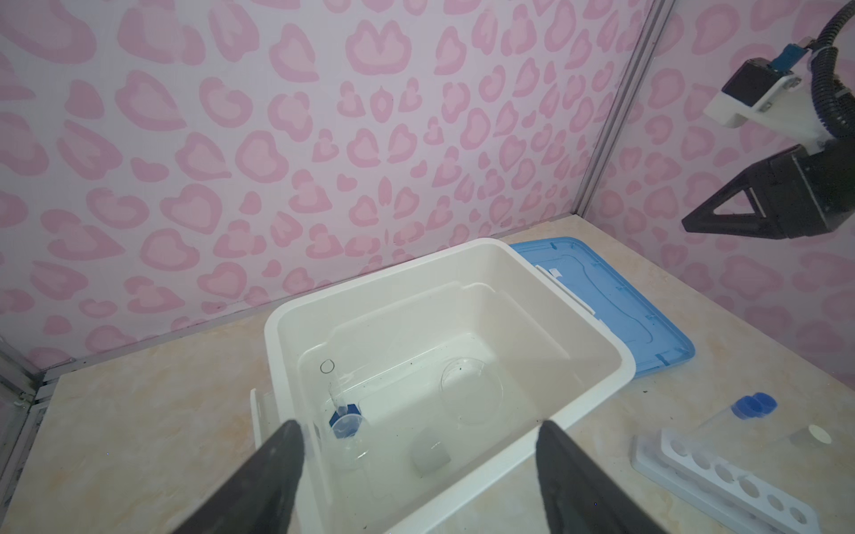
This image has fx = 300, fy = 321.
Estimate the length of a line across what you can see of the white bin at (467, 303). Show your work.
Actual span ≈ 24.0 cm
Opposite edges: (409, 261), (482, 491)
Apparent span = √((482 − 409)² + (491 − 261)²) = 241 px
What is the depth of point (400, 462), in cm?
37.4
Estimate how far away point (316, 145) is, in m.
0.472
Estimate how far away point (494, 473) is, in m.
0.218
